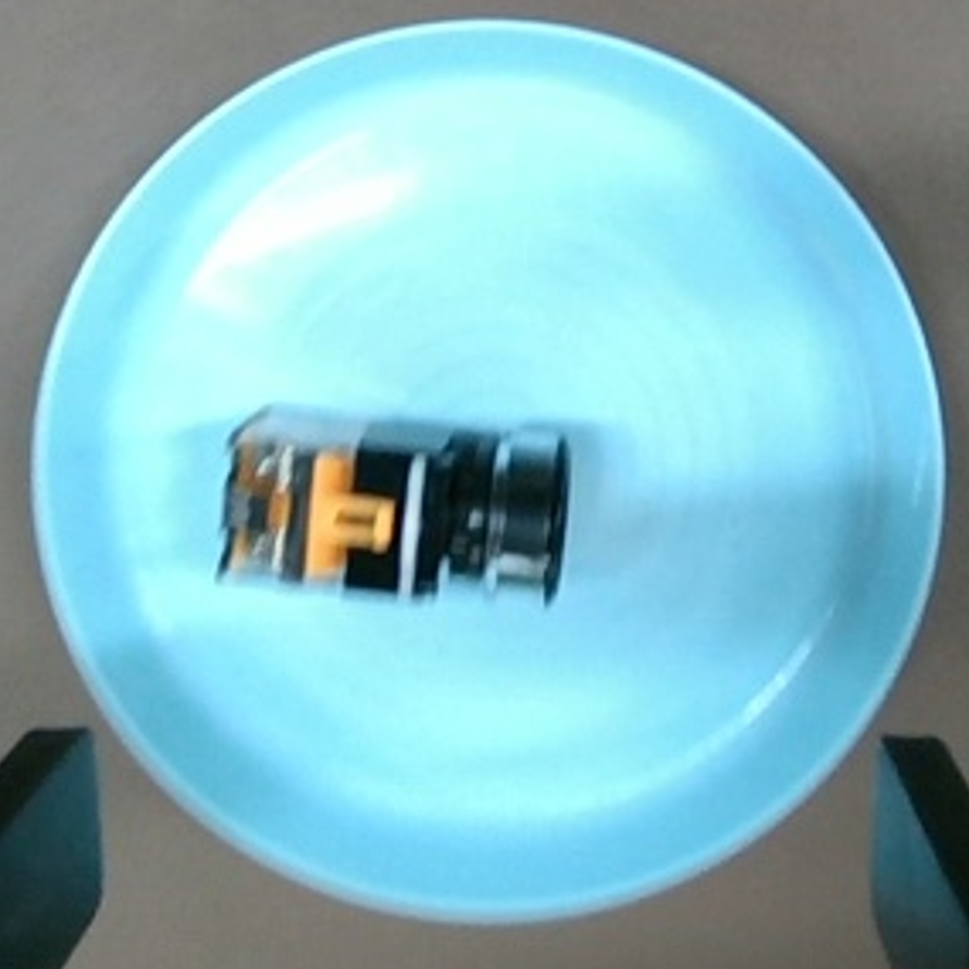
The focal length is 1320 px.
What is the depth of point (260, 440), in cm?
25.5
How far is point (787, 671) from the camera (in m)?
0.282
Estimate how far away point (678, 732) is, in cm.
28.6
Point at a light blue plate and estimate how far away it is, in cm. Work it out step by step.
Position in the image: (477, 226)
Edge pixels: (87, 269), (893, 672)
Size in pixels = sqrt((893 - 87)^2 + (672 - 269)^2) = 901 px
Actual size: about 18.4 cm
Distance from the camera = focal length * actual size / size in pixels = 1320 * 18.4 / 901 = 27.0 cm
